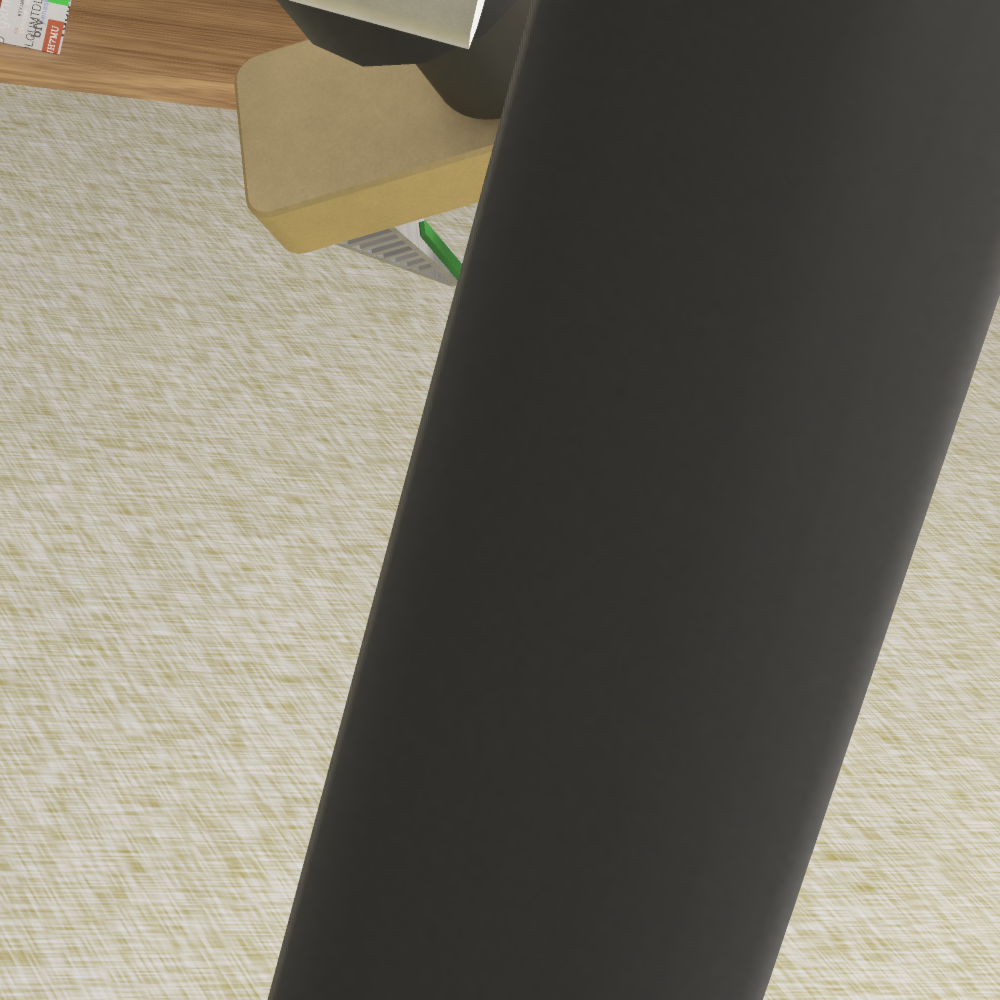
- distance from camera to the point at [245, 495] (m): 1.62
- distance from camera to the point at [601, 664] (m): 0.52
- distance from camera to the point at [181, 253] (m): 1.90
- distance from camera to the point at [973, 471] (m): 1.90
- distance from camera to the point at [608, 802] (m): 0.53
- distance from camera to the point at [510, 65] (m): 0.96
